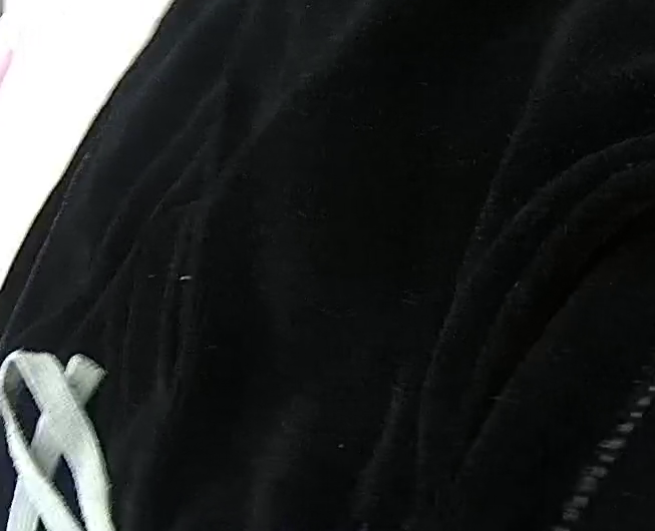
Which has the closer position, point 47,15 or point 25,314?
point 25,314

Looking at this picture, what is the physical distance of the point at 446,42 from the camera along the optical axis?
185 millimetres

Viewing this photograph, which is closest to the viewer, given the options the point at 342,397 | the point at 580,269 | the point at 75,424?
the point at 580,269

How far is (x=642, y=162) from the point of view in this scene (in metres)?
0.14

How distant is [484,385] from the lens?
138 millimetres

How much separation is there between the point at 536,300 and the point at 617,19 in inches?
2.76

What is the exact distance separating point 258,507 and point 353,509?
0.096 feet

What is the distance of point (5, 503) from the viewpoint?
0.30m

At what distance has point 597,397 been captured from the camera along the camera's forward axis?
0.12 metres

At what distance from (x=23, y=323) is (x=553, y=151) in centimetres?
32.5

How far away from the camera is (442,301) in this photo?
16.2cm

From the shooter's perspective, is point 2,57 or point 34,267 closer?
point 34,267

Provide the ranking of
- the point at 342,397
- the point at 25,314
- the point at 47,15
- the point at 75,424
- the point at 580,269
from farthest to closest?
the point at 47,15 > the point at 25,314 > the point at 75,424 > the point at 342,397 > the point at 580,269

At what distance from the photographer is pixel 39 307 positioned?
380 millimetres

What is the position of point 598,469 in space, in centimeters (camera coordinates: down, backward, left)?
(3.3, -11.4, -4.4)

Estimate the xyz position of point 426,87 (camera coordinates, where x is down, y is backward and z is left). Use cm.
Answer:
(-4.5, -18.4, -2.4)

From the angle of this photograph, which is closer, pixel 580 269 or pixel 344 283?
pixel 580 269

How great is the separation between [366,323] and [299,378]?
0.90 inches

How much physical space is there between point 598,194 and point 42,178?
1.608ft

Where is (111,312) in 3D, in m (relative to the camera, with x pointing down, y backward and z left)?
(0.016, -0.285, 0.085)

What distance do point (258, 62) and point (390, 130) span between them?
3.60 inches

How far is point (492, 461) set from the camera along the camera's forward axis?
4.68 inches

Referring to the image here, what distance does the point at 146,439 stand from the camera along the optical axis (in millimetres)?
217
